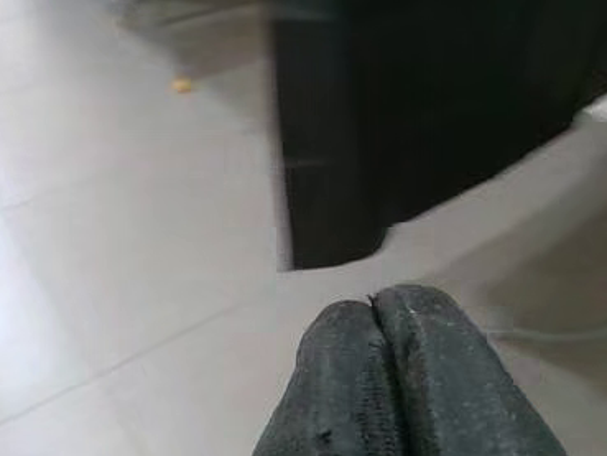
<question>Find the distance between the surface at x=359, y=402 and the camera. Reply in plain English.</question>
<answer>From where the picture was taken, the surface at x=359, y=402 is about 7.1 centimeters away.</answer>
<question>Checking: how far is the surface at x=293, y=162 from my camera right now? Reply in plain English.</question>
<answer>The camera's distance to the surface at x=293, y=162 comes out to 90.1 centimeters.</answer>
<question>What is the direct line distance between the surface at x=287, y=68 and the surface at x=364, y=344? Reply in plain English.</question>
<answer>The surface at x=287, y=68 and the surface at x=364, y=344 sit about 76.6 centimeters from each other.</answer>
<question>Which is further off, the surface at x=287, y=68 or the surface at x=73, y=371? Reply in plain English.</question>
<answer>Measured from the camera, the farther of the surface at x=287, y=68 and the surface at x=73, y=371 is the surface at x=73, y=371.</answer>
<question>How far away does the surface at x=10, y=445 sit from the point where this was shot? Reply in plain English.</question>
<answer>The camera sees the surface at x=10, y=445 at a depth of 99.5 centimeters.</answer>
